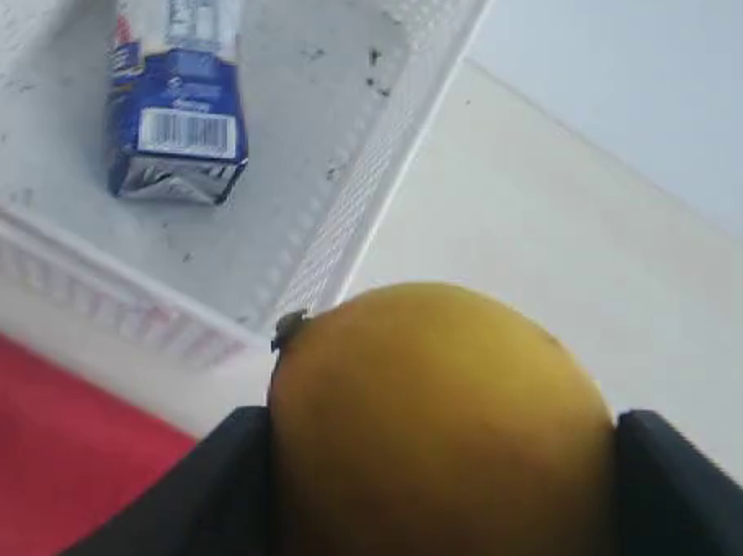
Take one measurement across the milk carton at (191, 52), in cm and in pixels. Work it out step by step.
Actual size: about 4.4 cm
Opposite edges: (111, 52), (237, 52)
Apparent size = 237 - 111 = 126 px
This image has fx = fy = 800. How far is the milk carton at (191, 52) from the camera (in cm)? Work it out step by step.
Depth = focal length * actual size / apparent size = 800 * 4.4 / 126 = 27.9 cm
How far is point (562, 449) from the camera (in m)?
0.103
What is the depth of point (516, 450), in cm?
10.0
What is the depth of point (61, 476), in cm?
27.0
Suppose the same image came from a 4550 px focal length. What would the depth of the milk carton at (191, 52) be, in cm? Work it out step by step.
Depth = focal length * actual size / apparent size = 4550 * 4.4 / 126 = 158.9 cm
